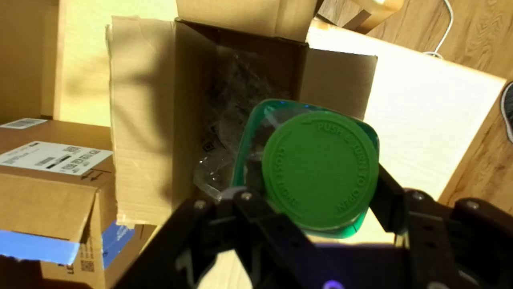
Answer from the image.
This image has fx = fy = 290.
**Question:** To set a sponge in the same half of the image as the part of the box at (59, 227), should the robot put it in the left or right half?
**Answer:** left

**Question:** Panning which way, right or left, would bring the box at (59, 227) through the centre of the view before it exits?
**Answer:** left

